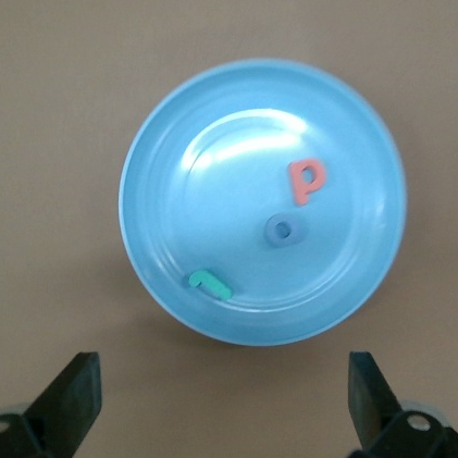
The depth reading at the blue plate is 11.7 inches.
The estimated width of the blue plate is 7.8 inches.
